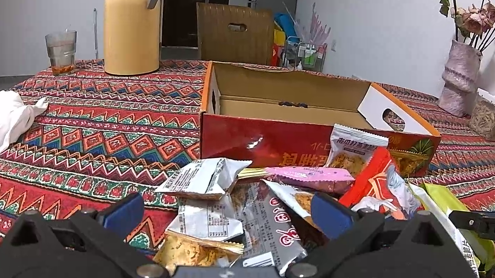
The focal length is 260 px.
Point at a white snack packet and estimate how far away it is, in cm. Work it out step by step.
Location: (203, 220)
Endpoints: (169, 225), (235, 215)
Size in pixels = √((235 − 169)² + (225 − 215)²) = 67 px
Actual size ≈ 5.4 cm
Distance from the camera = focal length × actual size / size in pixels = 260 × 5.4 / 67 = 21.0 cm
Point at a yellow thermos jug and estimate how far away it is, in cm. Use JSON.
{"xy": [131, 13], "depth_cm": 50.9}
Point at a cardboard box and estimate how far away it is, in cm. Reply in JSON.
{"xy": [248, 120], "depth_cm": 25.4}
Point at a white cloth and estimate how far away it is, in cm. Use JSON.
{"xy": [17, 122], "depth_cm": 28.2}
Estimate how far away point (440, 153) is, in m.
0.38
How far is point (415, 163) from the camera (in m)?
0.25
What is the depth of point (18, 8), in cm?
213.8
